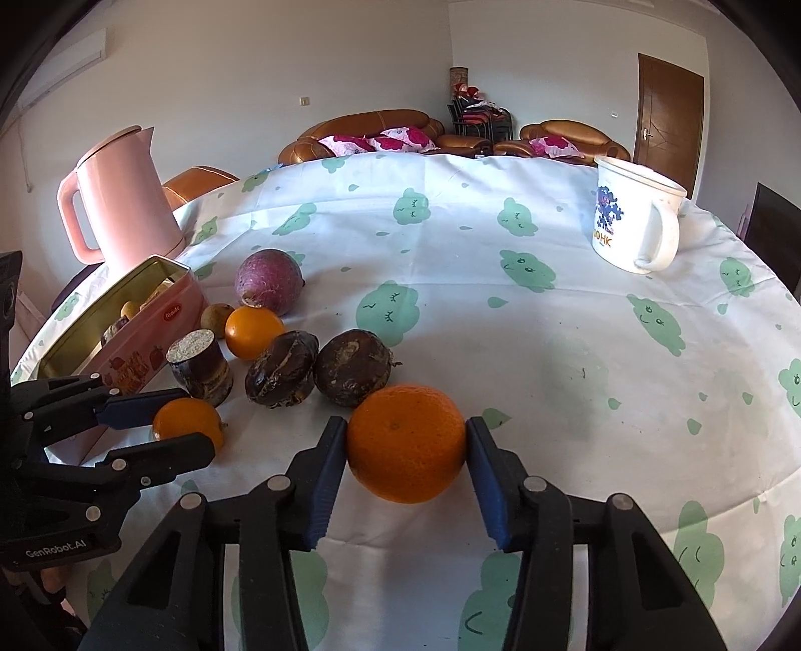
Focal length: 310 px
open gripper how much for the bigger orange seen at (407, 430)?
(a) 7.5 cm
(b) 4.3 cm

b

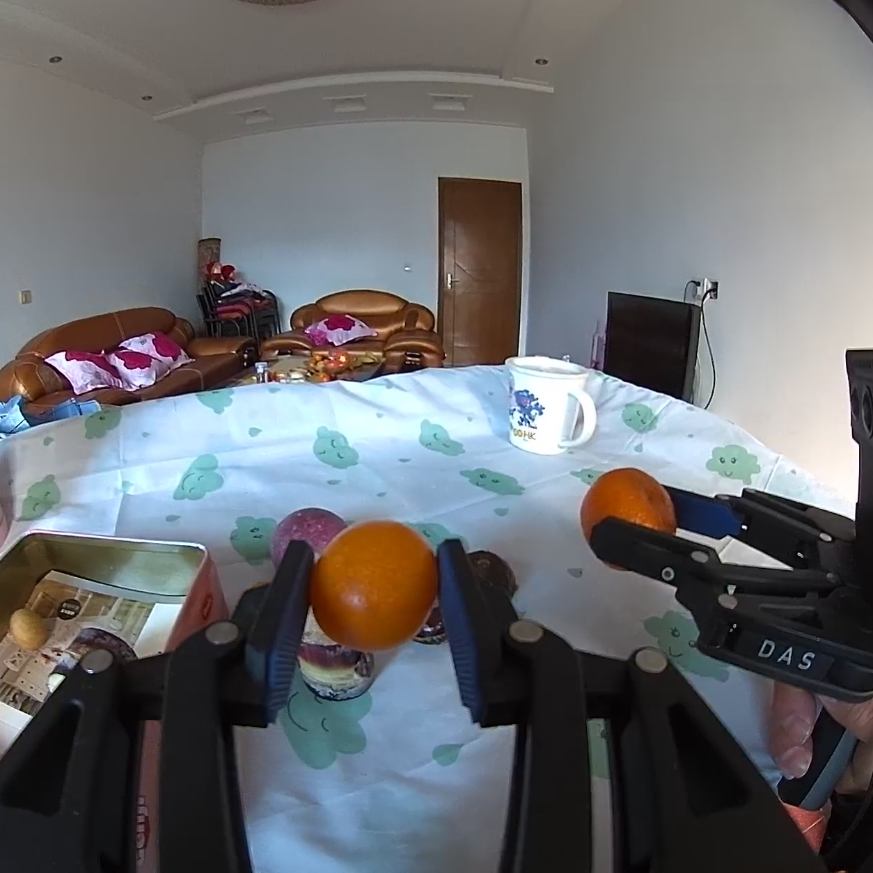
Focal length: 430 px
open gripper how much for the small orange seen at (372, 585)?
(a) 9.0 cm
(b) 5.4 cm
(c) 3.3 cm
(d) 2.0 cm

c

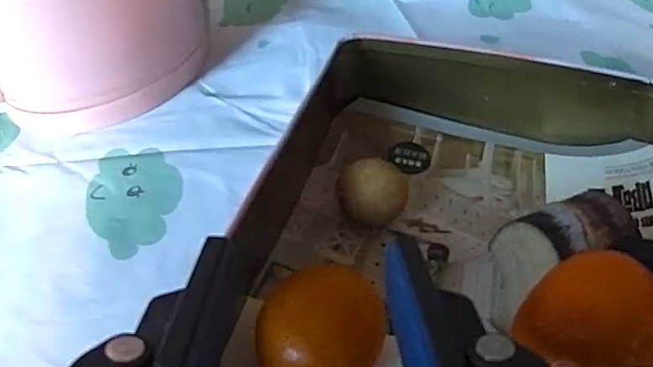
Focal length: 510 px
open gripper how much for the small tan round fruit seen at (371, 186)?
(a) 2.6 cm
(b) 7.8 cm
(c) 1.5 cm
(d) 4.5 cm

a

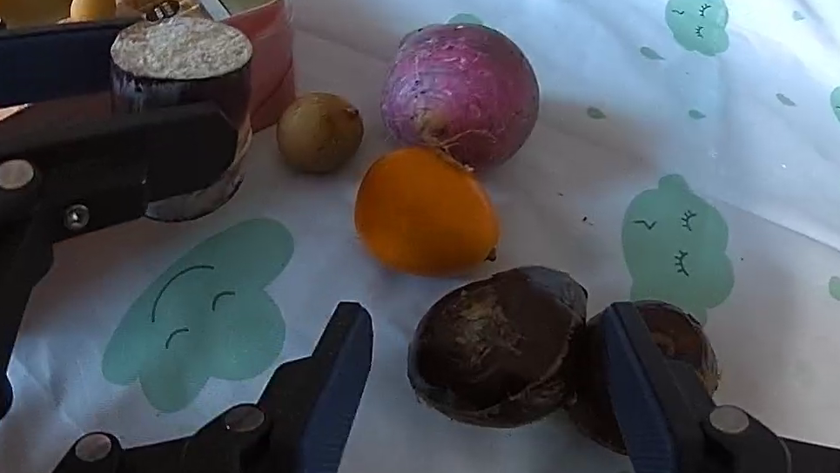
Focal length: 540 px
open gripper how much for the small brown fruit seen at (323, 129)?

2.9 cm

